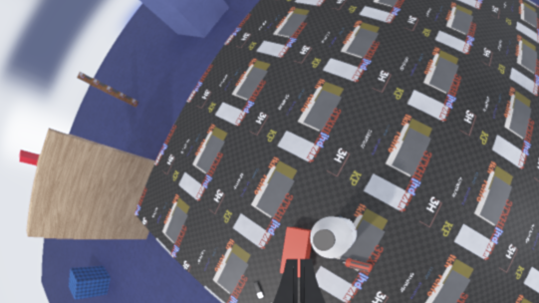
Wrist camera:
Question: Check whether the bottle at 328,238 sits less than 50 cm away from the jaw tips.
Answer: yes

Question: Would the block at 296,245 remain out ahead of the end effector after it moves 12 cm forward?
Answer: yes

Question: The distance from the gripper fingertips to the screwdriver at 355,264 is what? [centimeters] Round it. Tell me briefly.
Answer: The distance from the fingertips to the screwdriver at 355,264 is 40 cm.

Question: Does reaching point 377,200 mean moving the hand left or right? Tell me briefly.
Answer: Point 377,200 lies to the gripper's right.

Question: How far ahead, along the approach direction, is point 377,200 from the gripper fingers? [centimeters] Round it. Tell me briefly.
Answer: The remaining forward travel before the fingers are even with point 377,200 is 33 cm.

